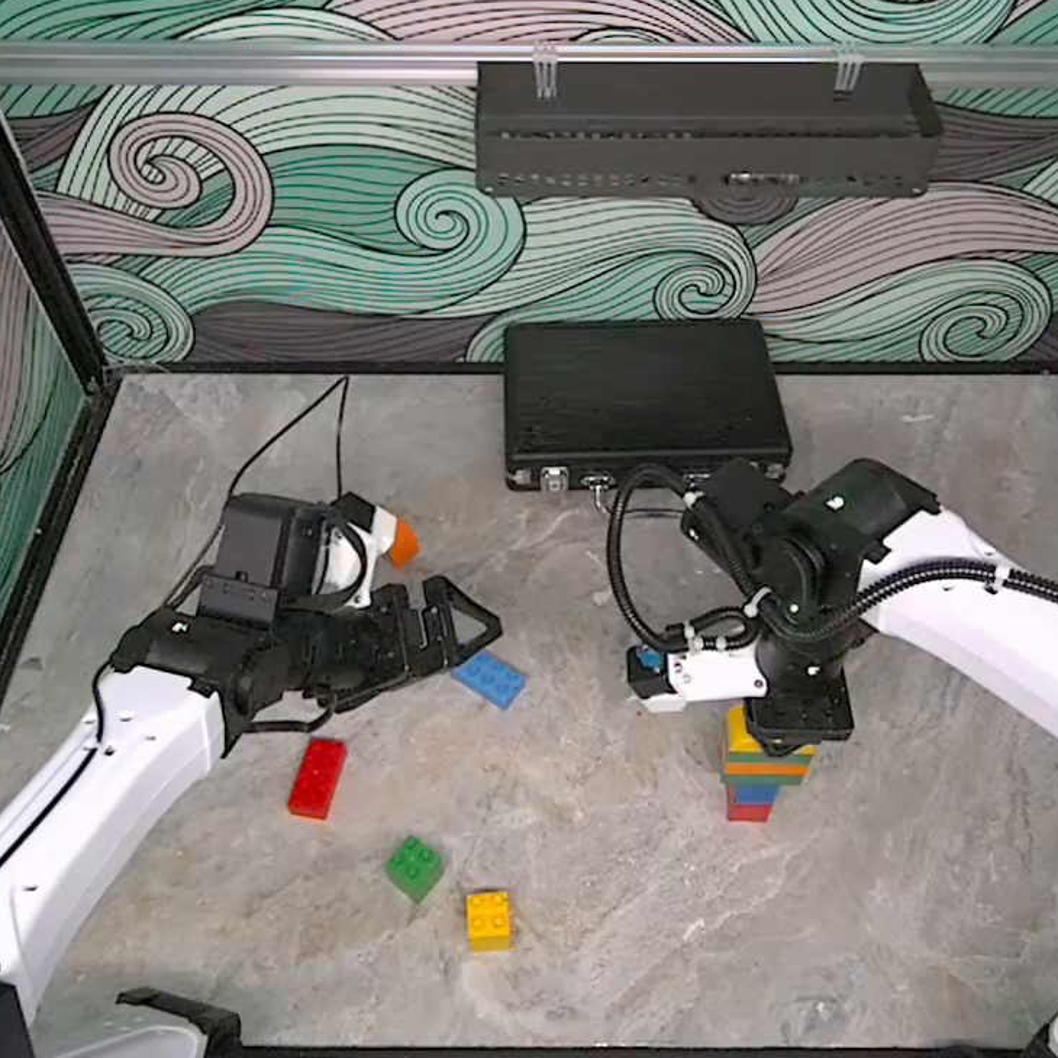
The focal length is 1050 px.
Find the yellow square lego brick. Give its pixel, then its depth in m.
(489, 916), 0.807 m
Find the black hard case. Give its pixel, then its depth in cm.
(580, 403), 113.4 cm
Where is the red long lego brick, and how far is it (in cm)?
(323, 761), 90.9 cm
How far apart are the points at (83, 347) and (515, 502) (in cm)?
54.4
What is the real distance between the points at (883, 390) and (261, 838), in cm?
81.9
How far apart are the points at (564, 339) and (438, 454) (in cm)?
19.9
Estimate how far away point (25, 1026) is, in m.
0.416
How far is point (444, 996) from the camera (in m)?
0.807
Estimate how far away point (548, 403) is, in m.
1.124
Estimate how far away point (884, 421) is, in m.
1.194
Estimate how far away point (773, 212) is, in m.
1.130
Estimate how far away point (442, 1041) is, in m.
0.786
